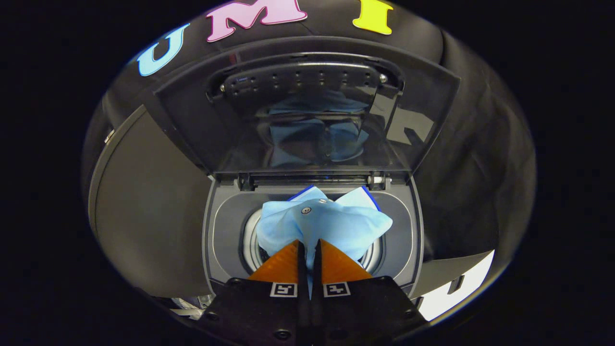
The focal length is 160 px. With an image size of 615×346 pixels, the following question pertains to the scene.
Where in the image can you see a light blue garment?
(326,223)

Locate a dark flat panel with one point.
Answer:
(149, 216)

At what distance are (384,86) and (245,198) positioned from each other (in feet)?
0.888

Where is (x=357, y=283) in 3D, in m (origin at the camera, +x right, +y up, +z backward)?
(0.025, -0.064, -0.064)

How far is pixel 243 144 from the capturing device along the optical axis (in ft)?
0.625

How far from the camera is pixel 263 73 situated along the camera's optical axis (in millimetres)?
104

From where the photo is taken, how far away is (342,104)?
0.141 meters

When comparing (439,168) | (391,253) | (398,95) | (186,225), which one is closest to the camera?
(398,95)

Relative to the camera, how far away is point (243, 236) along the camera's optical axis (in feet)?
0.898

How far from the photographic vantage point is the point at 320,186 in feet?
0.833

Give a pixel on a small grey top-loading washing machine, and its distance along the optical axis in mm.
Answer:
[226,216], 241 mm

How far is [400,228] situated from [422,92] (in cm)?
24.7

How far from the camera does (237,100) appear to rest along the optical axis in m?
0.129

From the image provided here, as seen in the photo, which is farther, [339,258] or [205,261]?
[205,261]

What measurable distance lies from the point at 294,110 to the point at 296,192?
0.474 ft

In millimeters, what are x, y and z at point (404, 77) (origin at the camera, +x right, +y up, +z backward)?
(92, 116, -102)

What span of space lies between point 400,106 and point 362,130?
0.060m

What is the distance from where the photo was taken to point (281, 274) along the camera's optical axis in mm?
81

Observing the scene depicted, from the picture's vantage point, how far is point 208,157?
0.688 ft

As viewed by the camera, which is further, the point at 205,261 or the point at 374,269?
the point at 374,269
